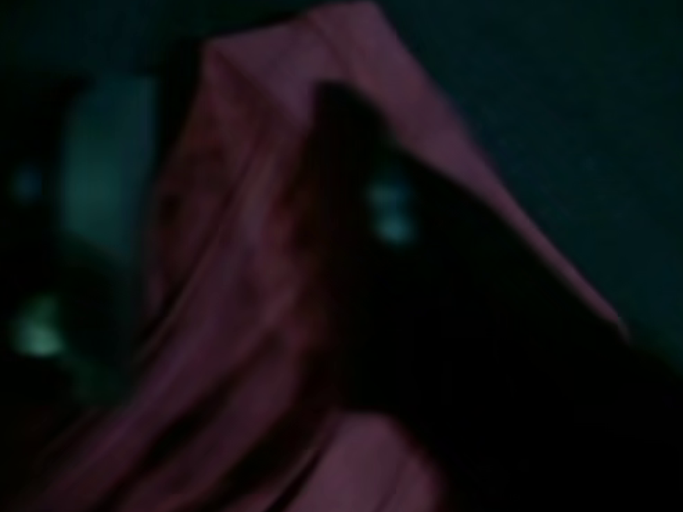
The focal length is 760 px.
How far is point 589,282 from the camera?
0.202 metres

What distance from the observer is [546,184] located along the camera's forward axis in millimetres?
194

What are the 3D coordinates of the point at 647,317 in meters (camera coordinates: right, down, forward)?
(0.075, 0.015, 0.208)

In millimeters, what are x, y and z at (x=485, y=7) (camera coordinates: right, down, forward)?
(33, -58, 181)

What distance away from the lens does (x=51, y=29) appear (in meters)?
0.160

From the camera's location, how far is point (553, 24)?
186 millimetres

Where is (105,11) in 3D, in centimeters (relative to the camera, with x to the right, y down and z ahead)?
(-5.3, -5.5, 16.2)

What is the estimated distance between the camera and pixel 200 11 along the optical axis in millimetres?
166

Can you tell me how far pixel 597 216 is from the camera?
0.199m

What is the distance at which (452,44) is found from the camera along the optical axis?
0.595ft

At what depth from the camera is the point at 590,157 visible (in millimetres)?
195

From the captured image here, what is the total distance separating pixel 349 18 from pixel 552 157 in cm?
6.0

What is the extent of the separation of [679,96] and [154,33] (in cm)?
12.8

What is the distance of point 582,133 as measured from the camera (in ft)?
0.634

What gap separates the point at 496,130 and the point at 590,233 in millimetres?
36
